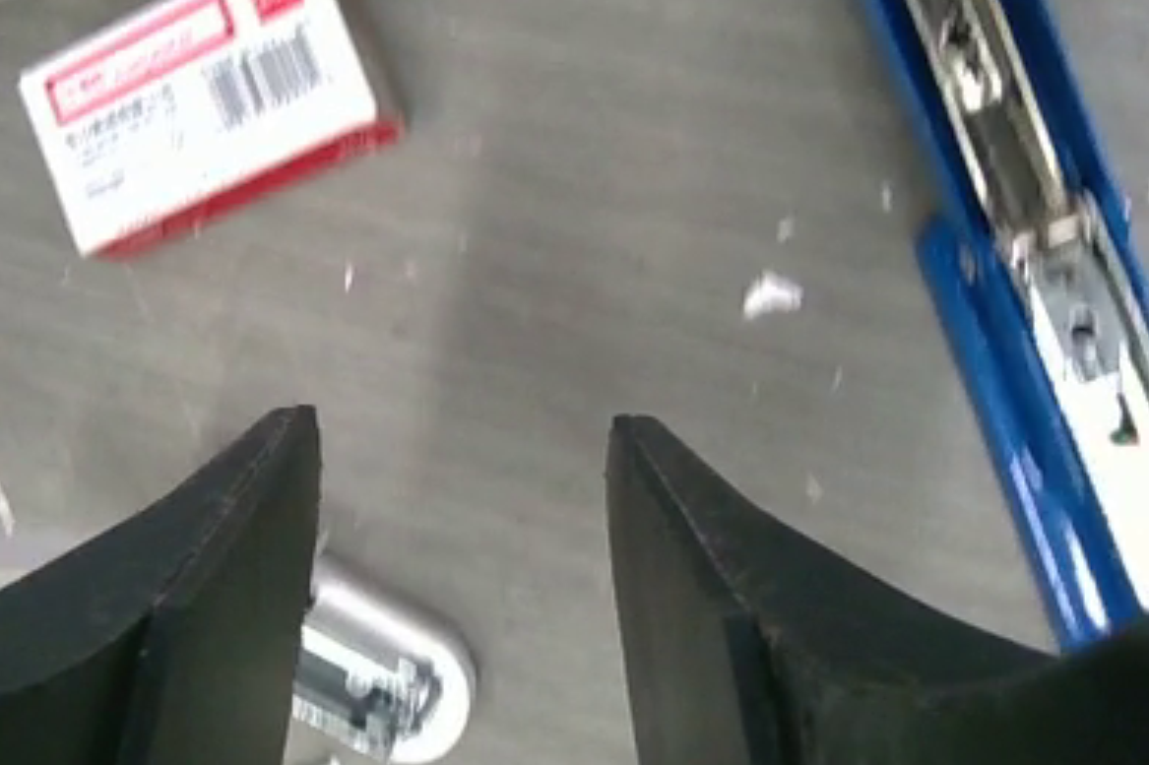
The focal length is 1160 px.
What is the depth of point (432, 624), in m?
0.24
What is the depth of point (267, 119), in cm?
21.8
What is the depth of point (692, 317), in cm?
22.2
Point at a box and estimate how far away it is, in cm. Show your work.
Pixel: (228, 93)
Edge pixels: (151, 3), (249, 199)
Span in the image = sqrt((249 - 151)^2 + (199 - 3)^2) = 219 px
True span ≈ 4.2 cm
Distance from the camera = focal length * true span / span in the image = 1160 * 4.2 / 219 = 22.2 cm
